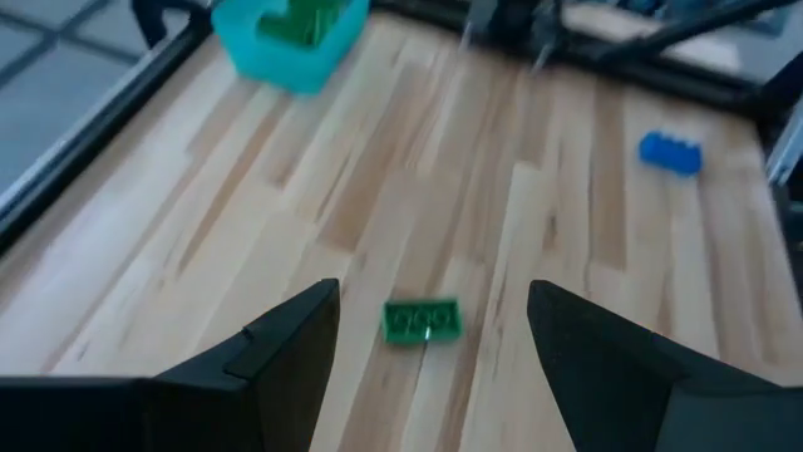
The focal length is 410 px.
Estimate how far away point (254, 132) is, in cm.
44.5
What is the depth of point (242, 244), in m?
0.38
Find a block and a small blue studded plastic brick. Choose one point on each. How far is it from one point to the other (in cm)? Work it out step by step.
Block: at (419, 320), depth ≈ 34.3 cm
Small blue studded plastic brick: at (668, 152), depth ≈ 48.5 cm
Difference across the image ≈ 34.9 cm
Depth difference = 48.5 - 34.3 = 14.2 cm
Straight-line distance = √(difference across the image² + depth difference²) = √(34.9² + 14.2²) = 37.7 cm
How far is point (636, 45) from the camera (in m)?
0.53
